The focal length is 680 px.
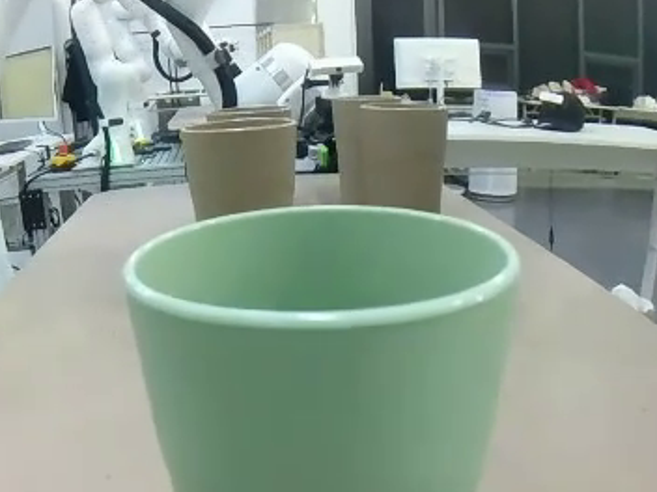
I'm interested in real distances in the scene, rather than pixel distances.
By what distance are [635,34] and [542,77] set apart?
4.101ft

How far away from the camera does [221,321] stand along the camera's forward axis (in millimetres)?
115

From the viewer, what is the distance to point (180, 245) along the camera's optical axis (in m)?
0.169

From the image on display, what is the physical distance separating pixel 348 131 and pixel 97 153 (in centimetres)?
195.6

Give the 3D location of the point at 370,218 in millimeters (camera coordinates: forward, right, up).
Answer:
(190, 12, 8)

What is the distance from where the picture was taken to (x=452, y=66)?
5301mm

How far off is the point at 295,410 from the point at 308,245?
8.1cm

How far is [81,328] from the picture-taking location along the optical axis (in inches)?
21.07

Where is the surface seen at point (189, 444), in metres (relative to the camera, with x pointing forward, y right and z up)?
(0.131, -0.028, -0.041)

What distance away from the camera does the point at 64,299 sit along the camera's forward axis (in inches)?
24.10

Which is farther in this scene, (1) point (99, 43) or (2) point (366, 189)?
(1) point (99, 43)

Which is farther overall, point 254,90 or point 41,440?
point 254,90

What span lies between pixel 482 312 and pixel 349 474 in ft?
0.131

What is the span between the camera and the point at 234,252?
18.5 centimetres

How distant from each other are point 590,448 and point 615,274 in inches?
135.70

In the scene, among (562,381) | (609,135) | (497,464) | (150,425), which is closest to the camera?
(497,464)

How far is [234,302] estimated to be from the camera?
0.609 ft

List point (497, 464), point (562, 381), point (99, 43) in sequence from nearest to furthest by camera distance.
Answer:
point (497, 464) < point (562, 381) < point (99, 43)

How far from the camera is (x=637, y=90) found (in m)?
6.547

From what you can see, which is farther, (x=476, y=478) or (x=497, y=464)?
(x=497, y=464)

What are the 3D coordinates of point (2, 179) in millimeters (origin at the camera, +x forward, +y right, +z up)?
(2382, -1252, 290)

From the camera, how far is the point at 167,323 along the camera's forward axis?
121 millimetres

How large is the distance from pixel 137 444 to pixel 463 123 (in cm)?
201.6
